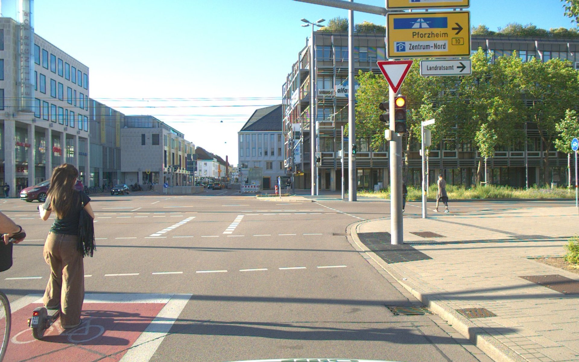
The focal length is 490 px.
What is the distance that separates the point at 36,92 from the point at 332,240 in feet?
218

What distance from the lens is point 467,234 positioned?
1283cm

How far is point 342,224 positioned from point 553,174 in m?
66.0

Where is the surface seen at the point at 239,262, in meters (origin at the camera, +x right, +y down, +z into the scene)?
(-0.99, 1.45, 8.82)

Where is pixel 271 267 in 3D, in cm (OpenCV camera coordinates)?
(-39, 147, 848)

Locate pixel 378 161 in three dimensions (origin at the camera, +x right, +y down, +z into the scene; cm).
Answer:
(1168, -221, 6772)

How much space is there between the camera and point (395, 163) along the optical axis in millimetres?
67941

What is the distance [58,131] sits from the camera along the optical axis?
241 feet

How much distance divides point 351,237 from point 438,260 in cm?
390

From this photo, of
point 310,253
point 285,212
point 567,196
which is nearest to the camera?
point 310,253

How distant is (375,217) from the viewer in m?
19.1

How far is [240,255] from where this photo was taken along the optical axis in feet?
31.6

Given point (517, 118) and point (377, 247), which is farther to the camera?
point (517, 118)

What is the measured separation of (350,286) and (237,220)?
1115cm

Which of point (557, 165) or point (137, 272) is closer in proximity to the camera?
point (137, 272)

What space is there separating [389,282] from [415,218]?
11.4m

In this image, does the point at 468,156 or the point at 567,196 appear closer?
the point at 567,196

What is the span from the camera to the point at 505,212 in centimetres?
2037

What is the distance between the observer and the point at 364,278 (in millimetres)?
7556

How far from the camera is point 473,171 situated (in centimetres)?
7287

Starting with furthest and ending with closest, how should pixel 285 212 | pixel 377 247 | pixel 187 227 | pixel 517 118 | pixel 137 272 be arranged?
pixel 517 118, pixel 285 212, pixel 187 227, pixel 377 247, pixel 137 272

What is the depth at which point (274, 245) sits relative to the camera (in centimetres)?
1112

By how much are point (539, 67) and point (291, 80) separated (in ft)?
115
